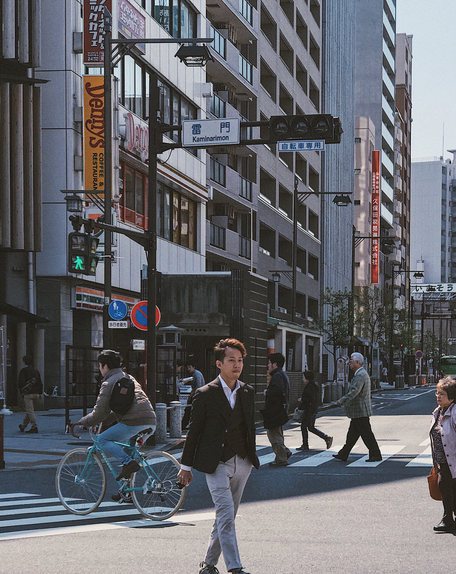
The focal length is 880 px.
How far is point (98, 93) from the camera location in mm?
27500

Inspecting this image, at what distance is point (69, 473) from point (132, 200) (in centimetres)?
2370

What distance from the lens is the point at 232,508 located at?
21.1ft

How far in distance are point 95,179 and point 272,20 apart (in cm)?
2959

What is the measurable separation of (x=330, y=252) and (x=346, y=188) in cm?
1030

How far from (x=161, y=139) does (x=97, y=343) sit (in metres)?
12.6

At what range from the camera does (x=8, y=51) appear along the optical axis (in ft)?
85.3

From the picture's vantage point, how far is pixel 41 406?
27469mm

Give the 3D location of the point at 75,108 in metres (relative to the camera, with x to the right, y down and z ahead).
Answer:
(-4.88, -5.71, 28.12)

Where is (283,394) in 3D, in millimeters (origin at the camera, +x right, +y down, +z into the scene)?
(937, 1828, 14906)

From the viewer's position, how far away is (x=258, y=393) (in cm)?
2494

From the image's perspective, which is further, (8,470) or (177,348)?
(177,348)

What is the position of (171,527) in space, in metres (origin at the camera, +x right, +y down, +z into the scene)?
(-0.59, 2.47, 9.05)

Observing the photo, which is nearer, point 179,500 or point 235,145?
point 179,500

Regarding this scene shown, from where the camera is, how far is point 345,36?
7731cm

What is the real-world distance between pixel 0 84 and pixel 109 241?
7.94m

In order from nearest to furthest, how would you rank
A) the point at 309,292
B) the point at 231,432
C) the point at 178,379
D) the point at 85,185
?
the point at 231,432 < the point at 178,379 < the point at 85,185 < the point at 309,292

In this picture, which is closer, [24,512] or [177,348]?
[24,512]

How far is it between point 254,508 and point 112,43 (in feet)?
46.9

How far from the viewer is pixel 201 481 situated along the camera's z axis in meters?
13.0

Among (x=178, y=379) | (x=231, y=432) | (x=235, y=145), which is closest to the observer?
(x=231, y=432)

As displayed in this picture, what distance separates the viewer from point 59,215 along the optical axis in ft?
92.8

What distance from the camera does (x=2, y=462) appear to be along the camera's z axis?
14.3 metres
